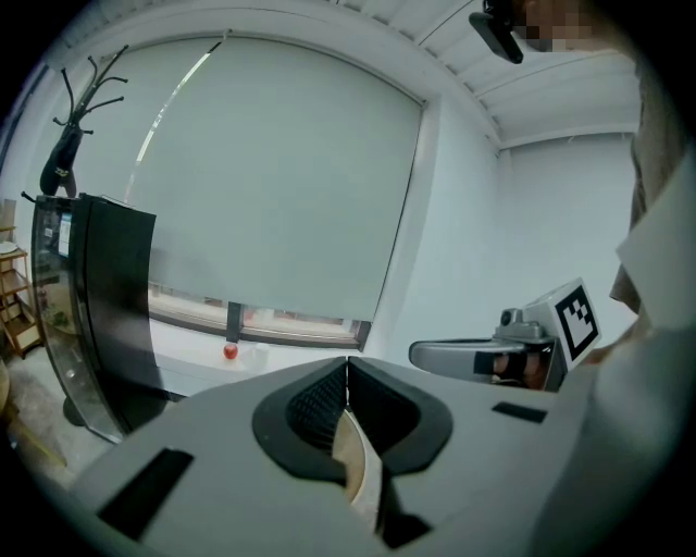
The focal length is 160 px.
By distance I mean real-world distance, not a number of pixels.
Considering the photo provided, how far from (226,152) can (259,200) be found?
1.127 feet

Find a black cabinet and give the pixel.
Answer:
(109, 314)

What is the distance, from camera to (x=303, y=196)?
2.733 ft

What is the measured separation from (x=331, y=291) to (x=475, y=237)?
1246mm

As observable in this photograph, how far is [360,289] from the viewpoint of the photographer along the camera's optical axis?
3.500ft

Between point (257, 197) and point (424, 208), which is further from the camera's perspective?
point (424, 208)

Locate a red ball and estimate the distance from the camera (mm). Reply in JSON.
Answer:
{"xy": [231, 351], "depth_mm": 720}

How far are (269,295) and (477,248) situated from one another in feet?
5.309

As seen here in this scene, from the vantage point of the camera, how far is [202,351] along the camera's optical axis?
674 mm

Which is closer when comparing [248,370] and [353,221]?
[248,370]

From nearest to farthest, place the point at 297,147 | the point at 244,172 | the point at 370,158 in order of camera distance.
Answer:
the point at 244,172, the point at 297,147, the point at 370,158

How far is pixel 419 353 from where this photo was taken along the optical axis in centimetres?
14.2

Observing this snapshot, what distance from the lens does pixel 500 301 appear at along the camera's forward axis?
1.196 metres

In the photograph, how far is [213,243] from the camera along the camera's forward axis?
2.301ft

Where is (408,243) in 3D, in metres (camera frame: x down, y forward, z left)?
(-0.231, 1.017, -0.384)

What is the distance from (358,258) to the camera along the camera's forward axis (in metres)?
1.021

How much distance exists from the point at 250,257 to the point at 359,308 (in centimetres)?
73.2

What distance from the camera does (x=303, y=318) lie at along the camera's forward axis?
47.84 inches

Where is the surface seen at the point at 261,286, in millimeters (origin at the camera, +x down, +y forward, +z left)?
(43, 835, 477)
